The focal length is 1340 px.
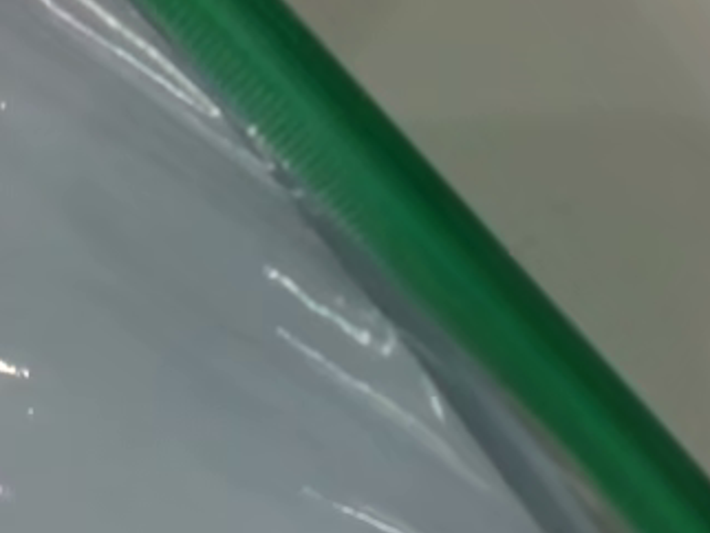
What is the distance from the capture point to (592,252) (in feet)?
0.62

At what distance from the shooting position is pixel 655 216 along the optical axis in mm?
189

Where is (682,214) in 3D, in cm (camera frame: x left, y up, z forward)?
(-4.6, 0.7, 18.9)

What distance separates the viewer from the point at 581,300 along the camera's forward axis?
18.7cm

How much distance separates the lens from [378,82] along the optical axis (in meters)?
0.21

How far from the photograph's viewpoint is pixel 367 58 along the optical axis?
0.21 m

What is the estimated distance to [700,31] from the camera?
199mm

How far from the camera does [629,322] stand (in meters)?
0.18

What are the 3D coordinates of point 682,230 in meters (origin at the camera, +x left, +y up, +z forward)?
(-0.045, 0.005, 0.188)

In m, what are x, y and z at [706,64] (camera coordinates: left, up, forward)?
(-0.051, 0.029, 0.197)

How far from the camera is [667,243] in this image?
18.7 centimetres

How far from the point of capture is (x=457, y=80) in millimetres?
205
